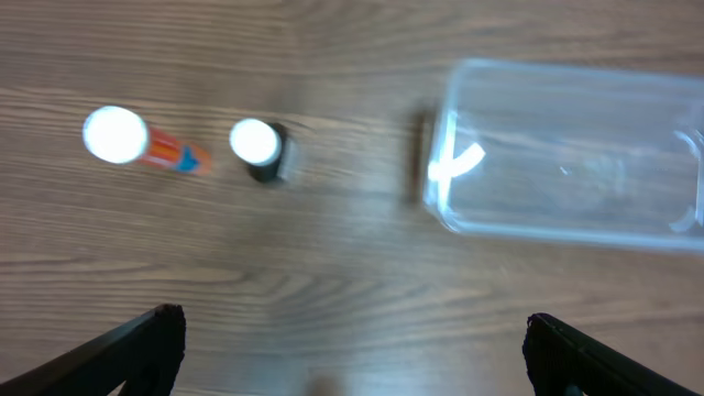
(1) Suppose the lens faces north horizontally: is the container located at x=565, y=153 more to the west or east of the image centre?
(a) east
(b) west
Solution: (a) east
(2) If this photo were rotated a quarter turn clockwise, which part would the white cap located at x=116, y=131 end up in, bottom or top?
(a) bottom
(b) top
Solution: (b) top
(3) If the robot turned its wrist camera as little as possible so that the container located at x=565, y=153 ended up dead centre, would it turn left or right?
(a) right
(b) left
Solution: (a) right
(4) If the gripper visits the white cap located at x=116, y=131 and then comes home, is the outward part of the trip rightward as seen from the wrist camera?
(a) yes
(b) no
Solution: (b) no
